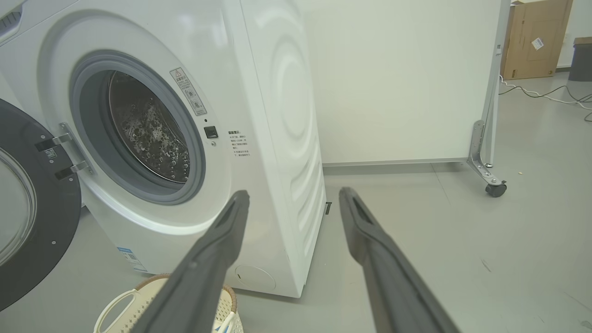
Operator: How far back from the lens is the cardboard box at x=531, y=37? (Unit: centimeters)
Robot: 168.3 cm from the camera.
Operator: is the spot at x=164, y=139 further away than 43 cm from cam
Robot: Yes
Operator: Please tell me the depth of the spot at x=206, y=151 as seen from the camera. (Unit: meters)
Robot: It's roughly 0.446 m from the lens.
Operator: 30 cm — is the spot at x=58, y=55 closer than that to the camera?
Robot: No
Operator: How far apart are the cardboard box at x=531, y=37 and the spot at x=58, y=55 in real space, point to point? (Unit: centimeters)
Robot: Just about 277.4 cm.
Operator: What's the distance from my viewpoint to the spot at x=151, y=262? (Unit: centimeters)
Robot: 68.7 cm.
